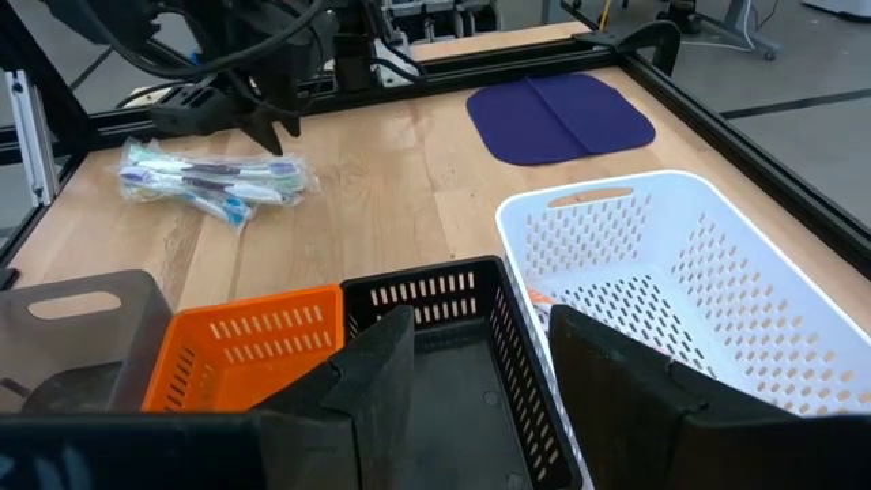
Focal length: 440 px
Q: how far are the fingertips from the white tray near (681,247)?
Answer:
271 millimetres.
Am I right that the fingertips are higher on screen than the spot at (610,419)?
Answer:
Yes.
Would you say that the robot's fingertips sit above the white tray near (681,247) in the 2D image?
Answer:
No.
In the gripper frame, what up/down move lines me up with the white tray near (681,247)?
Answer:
57 millimetres down.
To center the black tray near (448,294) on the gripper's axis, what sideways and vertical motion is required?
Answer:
3 millimetres to the left, 84 millimetres down.
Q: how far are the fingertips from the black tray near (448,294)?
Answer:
200 millimetres.
